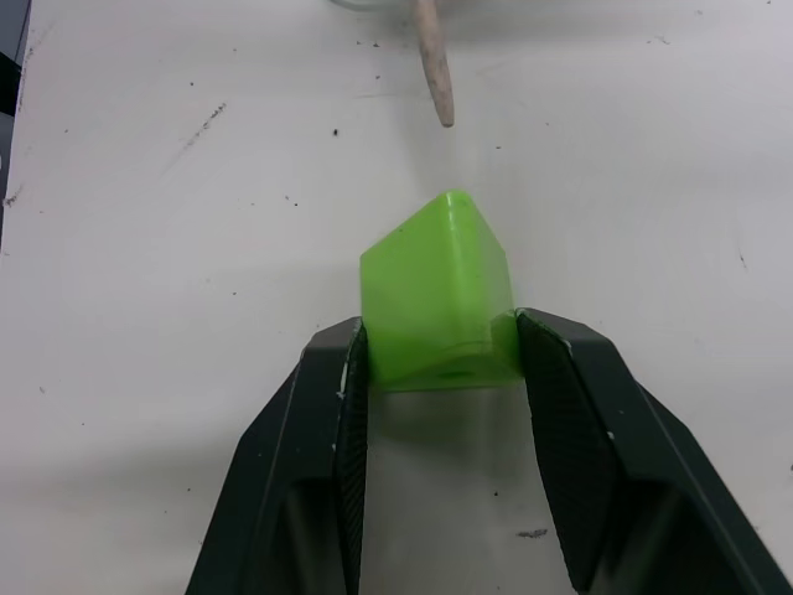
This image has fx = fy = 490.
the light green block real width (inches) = 1.2
